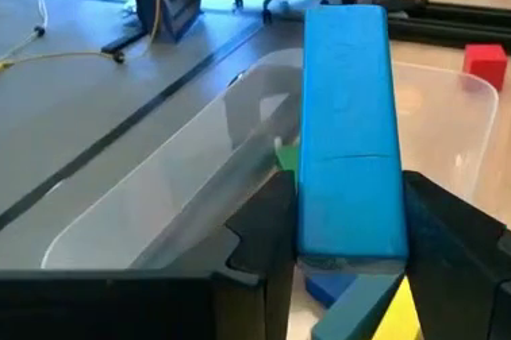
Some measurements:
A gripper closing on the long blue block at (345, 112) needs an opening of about 0.023 meters.
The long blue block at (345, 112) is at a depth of 0.107 meters.
